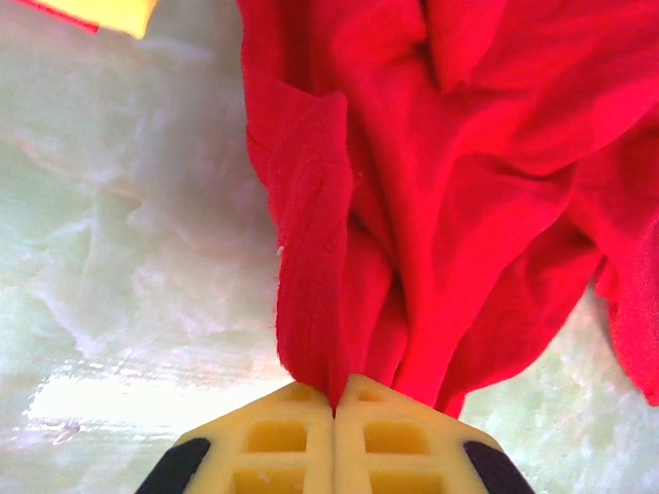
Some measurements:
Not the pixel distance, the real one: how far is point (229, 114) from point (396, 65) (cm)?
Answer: 8
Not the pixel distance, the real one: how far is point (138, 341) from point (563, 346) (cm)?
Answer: 30
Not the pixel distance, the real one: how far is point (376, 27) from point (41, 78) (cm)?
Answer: 13
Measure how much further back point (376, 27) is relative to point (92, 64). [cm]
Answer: 3
